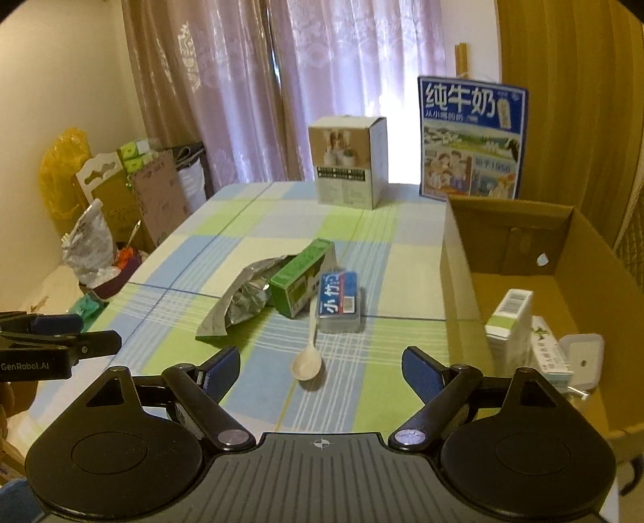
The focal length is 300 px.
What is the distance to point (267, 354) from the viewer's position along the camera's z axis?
0.370 meters

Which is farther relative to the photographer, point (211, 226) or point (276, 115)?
point (276, 115)

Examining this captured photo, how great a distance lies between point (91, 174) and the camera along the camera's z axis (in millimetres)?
1138

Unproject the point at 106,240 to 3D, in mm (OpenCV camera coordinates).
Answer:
(-900, -159, 1033)

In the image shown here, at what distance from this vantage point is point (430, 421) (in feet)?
0.204

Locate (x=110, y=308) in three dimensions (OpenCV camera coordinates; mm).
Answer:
(-402, 57, 475)

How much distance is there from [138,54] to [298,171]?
4.501 feet

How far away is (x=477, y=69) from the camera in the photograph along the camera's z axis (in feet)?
2.107

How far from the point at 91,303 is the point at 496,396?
3.172ft

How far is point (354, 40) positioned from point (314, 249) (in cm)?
130.6

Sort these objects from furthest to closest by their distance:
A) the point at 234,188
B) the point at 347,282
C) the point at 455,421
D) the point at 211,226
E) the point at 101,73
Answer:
the point at 101,73, the point at 234,188, the point at 211,226, the point at 347,282, the point at 455,421

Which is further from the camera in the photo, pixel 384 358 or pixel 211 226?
pixel 211 226

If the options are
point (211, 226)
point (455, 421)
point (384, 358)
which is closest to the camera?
point (455, 421)

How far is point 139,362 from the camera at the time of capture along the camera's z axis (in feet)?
1.215

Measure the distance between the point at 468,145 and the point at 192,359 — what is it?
0.620 metres

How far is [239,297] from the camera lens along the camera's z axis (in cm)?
39.5

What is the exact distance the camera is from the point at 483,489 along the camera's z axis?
3.8cm

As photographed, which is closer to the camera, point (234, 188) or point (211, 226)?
point (211, 226)

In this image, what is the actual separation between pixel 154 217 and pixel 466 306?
52.50 inches

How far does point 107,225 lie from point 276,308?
1.079 metres

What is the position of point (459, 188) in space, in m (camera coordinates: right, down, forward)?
(0.300, -0.196, 0.583)

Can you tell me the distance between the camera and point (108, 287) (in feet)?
3.063

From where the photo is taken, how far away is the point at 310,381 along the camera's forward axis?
1.089 feet
